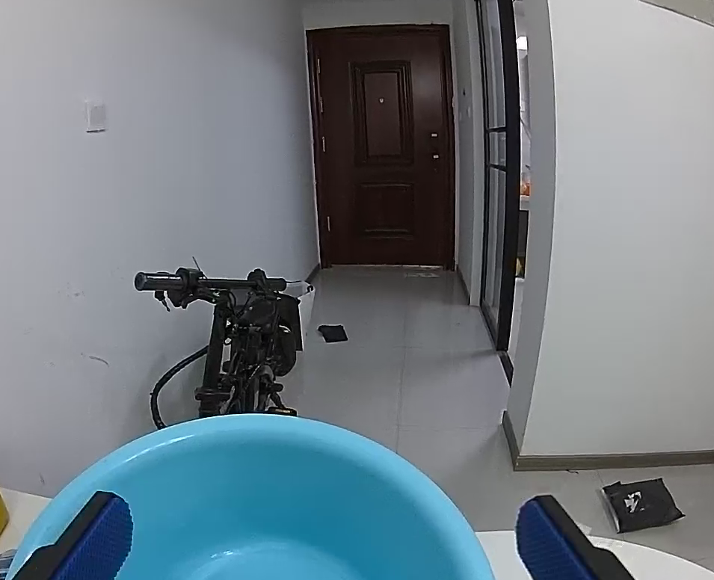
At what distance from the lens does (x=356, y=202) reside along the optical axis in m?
4.013

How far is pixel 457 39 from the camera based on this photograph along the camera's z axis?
318.4cm

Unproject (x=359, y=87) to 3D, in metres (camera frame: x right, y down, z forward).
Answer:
(0.045, -1.755, 3.688)

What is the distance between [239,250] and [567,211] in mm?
1555

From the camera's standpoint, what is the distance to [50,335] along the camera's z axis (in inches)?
36.44

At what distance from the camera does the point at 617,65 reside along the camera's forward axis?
108.7cm

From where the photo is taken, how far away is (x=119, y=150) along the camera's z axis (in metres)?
1.208

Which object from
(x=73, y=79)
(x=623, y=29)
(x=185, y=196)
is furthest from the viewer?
(x=185, y=196)

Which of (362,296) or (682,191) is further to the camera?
(362,296)

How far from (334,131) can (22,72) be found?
3.232 metres

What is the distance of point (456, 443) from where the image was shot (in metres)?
1.718

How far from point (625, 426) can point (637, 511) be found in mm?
334

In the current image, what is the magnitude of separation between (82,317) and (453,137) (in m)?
3.384

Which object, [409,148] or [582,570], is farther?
[409,148]

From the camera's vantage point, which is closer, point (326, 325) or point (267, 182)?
point (267, 182)

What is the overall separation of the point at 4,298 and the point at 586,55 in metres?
1.612

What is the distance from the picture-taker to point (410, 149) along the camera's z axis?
381.3 cm

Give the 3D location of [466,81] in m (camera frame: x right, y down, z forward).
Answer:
(0.814, -1.564, 3.093)

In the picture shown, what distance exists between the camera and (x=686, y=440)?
1414 millimetres

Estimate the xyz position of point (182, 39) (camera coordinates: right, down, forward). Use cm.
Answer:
(-65.0, -101.9, 152.6)

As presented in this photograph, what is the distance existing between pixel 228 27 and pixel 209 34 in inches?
9.38

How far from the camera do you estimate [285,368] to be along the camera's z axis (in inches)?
88.46

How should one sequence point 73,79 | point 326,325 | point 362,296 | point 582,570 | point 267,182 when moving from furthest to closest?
point 362,296
point 326,325
point 267,182
point 73,79
point 582,570
